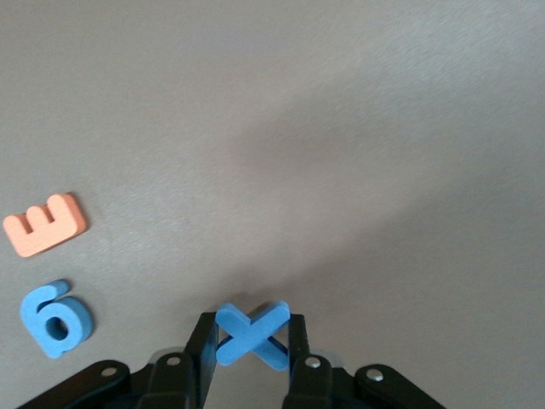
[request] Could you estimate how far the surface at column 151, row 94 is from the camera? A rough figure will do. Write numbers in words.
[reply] Sixteen centimetres
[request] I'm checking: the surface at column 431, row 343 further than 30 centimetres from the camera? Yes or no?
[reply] No
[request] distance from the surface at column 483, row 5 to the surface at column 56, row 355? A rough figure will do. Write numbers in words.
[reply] Twenty-five centimetres
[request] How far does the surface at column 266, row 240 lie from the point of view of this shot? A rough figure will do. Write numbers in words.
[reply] Seventeen centimetres
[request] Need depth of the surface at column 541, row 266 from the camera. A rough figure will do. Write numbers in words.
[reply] Sixteen centimetres
